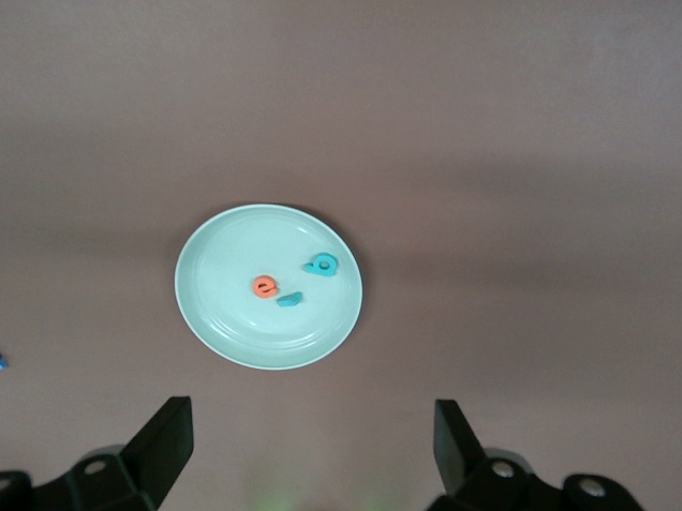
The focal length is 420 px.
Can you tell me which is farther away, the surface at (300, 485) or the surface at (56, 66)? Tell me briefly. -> the surface at (300, 485)
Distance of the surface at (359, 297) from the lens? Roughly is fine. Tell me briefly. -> Its depth is about 44 centimeters.
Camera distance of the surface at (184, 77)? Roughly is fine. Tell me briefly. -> It's roughly 39 centimeters from the lens.
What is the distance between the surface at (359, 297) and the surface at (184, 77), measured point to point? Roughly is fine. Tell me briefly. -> Estimated: 27 centimeters.
